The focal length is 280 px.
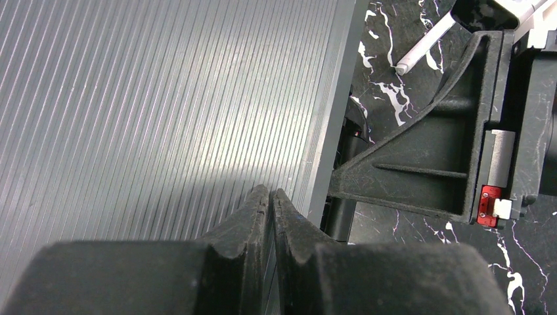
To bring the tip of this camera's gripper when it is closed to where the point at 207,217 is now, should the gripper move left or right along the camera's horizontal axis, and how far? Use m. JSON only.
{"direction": "left", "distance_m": 0.032}

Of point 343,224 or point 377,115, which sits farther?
point 377,115

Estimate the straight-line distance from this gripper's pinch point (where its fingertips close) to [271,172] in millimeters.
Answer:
11

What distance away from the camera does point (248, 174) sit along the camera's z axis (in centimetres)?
14.9

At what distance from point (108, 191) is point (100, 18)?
0.088 meters

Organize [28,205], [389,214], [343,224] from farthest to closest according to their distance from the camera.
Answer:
[389,214] > [343,224] > [28,205]

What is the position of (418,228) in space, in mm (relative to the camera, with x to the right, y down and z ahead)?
(138, 64, 268)

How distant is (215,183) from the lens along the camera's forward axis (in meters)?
0.147

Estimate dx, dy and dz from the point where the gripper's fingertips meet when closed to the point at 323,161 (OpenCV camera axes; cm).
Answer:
(3.0, -1.7, 0.8)

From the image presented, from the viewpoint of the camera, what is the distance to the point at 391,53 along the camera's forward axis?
0.276 metres

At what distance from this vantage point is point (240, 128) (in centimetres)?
15.0

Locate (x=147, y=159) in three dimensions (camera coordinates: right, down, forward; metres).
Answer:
(-0.064, -0.001, 0.144)

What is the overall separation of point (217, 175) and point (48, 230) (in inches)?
3.32

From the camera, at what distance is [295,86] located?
156mm

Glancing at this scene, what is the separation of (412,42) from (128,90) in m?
0.266

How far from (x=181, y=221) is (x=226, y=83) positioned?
7.6cm

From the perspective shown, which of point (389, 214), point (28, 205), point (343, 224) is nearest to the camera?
point (28, 205)

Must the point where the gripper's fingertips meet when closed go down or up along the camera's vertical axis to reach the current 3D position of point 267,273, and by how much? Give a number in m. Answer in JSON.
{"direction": "down", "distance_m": 0.042}

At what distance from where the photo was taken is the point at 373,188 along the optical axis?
16.9 centimetres

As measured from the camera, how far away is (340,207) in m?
0.234

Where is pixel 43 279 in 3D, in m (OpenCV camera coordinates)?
(-0.026, 0.013, 0.031)

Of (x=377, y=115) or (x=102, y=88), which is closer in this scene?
(x=102, y=88)

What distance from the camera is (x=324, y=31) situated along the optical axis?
0.529 feet

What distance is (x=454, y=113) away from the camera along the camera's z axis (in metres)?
0.152

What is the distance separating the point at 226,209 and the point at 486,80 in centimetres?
14.5

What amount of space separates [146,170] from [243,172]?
4.9 centimetres

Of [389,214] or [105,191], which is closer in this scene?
[105,191]
